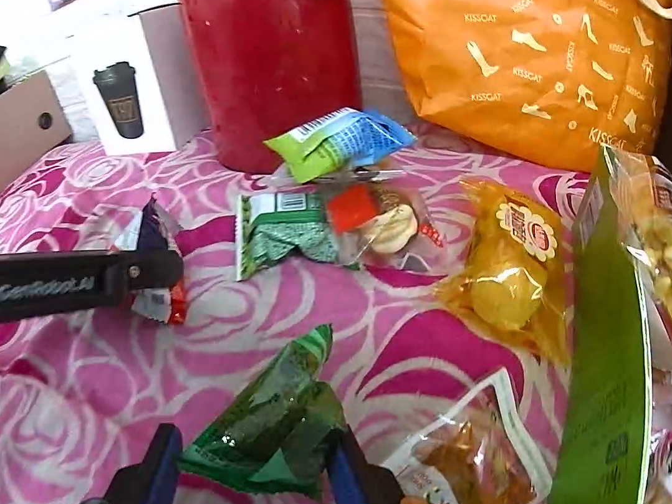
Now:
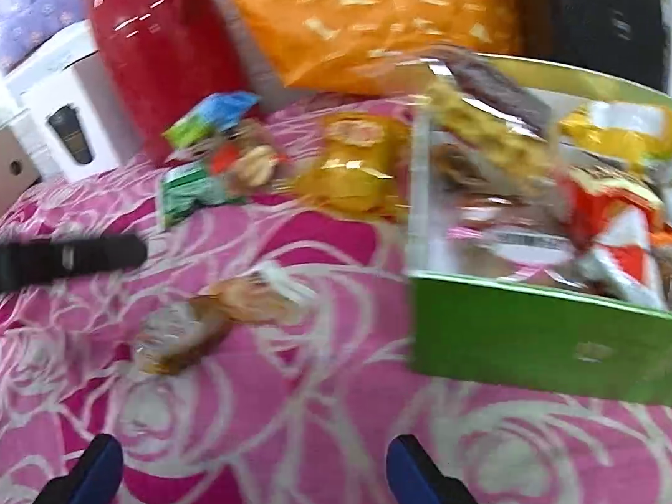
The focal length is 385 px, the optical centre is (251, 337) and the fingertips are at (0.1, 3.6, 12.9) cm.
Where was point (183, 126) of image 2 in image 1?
[305, 146]
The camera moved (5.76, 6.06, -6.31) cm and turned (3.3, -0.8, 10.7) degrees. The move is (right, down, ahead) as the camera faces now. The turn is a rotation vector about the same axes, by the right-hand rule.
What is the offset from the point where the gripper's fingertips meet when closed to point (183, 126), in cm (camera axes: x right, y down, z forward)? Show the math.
Match in image 1: (305, 146)
Lens distortion: too large to triangulate
Depth by eye ~ 23.1 cm
Right of the camera ~ -4.6 cm
Down from the camera ~ -14.4 cm
From the fingertips = (right, down, depth) - fingertips = (-4.6, -14.4, 23.1) - (0.1, 3.6, 12.9) = (-4.7, -18.0, 10.2) cm
Between the fingers? no
